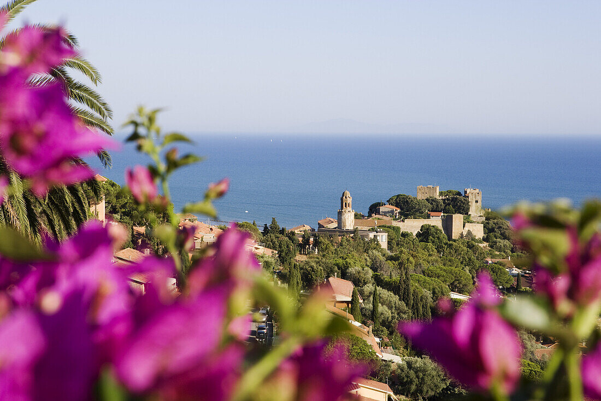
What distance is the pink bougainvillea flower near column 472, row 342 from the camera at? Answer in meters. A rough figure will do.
about 0.26 meters
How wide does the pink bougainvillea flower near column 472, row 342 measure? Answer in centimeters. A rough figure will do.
about 4 centimeters
